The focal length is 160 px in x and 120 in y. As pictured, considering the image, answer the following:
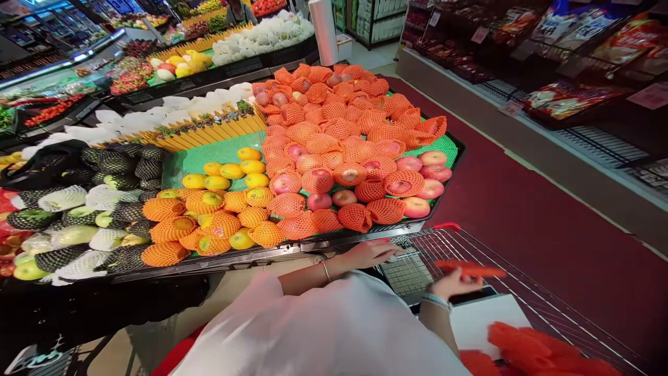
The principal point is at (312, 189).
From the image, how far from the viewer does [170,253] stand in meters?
0.486

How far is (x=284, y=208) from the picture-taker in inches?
17.85

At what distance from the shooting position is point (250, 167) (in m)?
0.590

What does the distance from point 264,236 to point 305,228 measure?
12.0 centimetres

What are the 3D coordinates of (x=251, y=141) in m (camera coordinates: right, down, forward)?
(-0.277, -0.294, 0.753)

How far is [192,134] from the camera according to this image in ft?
2.326

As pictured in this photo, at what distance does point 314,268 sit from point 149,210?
523mm

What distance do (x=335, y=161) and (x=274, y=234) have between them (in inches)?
14.30

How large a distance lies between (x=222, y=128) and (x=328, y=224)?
0.677m

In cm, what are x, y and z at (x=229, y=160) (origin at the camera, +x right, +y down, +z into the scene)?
(-38.1, -18.7, 76.1)

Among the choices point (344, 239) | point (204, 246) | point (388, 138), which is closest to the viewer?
point (204, 246)

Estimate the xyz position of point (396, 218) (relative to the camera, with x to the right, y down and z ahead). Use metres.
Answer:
(0.227, 0.099, 0.441)

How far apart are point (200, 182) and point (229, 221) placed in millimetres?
265

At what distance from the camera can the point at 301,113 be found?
26.23 inches

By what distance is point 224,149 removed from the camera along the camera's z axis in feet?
2.509

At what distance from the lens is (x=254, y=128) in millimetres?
724

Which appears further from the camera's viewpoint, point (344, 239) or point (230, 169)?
point (344, 239)

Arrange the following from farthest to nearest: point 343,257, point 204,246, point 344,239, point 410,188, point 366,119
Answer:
point 344,239, point 366,119, point 204,246, point 410,188, point 343,257

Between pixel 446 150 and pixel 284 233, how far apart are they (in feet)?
2.291

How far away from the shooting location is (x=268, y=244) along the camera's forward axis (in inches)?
18.87

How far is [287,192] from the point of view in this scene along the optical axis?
0.512 m

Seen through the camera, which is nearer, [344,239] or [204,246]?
[204,246]

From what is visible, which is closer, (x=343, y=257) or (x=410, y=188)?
(x=343, y=257)
